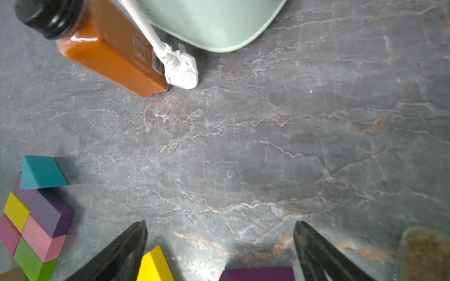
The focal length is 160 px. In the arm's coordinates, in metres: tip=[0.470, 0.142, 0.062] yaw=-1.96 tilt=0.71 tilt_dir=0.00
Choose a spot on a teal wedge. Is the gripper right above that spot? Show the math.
Teal wedge: at (41, 171)
Spot straight below the gripper: (238, 210)
Error right in the image: about -0.260 m
Error up in the image: about 0.031 m
Image right, in the arm's axes = (cos(yaw), sin(yaw)) = (cos(-1.96), sin(-1.96)) = (-0.379, -0.925)
Image up, in the arm's axes = (-sin(yaw), cos(yaw)) = (0.925, -0.379)
Move = error right * image right + error up * image up = -0.260 * (-0.379, -0.925) + 0.031 * (0.925, -0.379) = (0.127, 0.229) m
Goal = tip + move = (0.470, 0.142) + (0.127, 0.229) = (0.597, 0.371) m
Distance to move = sqrt(0.127^2 + 0.229^2) = 0.262 m
Lined up (within 0.02 m)? 0.262 >= 0.02, so no
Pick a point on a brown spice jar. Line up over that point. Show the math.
Brown spice jar: at (104, 46)
Spot straight below the gripper: (238, 210)
Error right in the image: about -0.081 m
Error up in the image: about 0.115 m
Image right, in the arm's axes = (cos(yaw), sin(yaw)) = (cos(-1.96), sin(-1.96)) = (-0.379, -0.925)
Image up, in the arm's axes = (-sin(yaw), cos(yaw)) = (0.925, -0.379)
Move = error right * image right + error up * image up = -0.081 * (-0.379, -0.925) + 0.115 * (0.925, -0.379) = (0.137, 0.031) m
Goal = tip + move = (0.470, 0.142) + (0.137, 0.031) = (0.607, 0.173) m
Distance to move = sqrt(0.137^2 + 0.031^2) = 0.140 m
Lined up before moving (within 0.02 m)? 0.140 >= 0.02, so no
